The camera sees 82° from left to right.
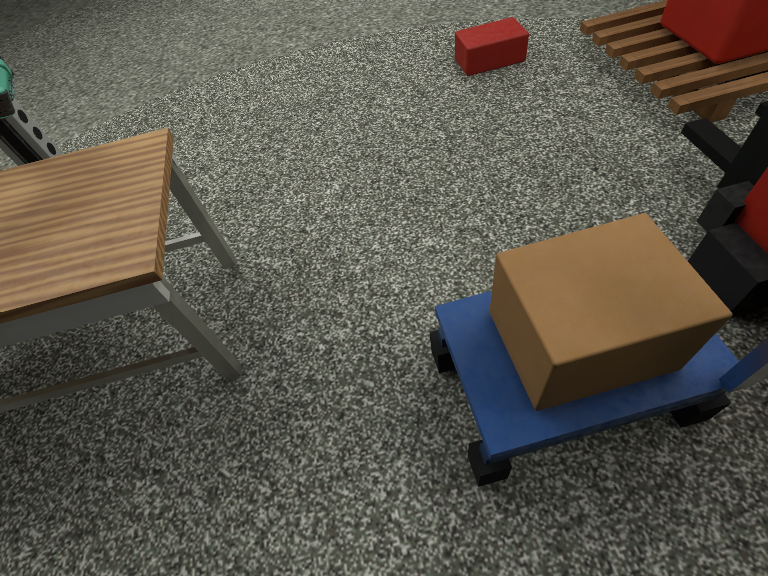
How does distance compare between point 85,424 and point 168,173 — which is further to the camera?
point 85,424

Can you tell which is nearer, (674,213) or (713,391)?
(713,391)

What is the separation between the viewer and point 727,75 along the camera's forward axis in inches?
107.58

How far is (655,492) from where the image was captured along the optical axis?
164.6 centimetres

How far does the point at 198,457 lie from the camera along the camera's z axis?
1948 millimetres

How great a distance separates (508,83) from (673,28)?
1.09 m

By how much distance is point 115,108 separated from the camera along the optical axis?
150.56 inches

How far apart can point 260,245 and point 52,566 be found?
5.654 ft

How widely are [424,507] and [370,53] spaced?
11.627 ft

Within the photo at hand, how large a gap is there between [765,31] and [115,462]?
4211mm

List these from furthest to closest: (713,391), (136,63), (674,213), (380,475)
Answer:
(136,63), (674,213), (380,475), (713,391)

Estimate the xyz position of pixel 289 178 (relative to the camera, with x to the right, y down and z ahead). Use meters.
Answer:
(-0.633, -0.733, 2.974)

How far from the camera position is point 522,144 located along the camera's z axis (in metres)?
2.87

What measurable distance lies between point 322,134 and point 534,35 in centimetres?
196.5

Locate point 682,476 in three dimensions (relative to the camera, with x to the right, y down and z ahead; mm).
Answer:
(1118, 706, 1664)

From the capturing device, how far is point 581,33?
11.631 ft

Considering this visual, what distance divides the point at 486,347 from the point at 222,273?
162.5cm

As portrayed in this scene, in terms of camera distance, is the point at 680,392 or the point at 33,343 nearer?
the point at 680,392

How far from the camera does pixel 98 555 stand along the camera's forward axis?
1770 millimetres

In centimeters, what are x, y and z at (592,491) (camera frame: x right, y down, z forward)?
(78.6, 76.7, 167.4)

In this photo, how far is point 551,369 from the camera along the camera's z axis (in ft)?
4.03

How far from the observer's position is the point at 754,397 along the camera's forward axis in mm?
1792

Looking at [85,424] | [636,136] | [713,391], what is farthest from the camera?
[636,136]
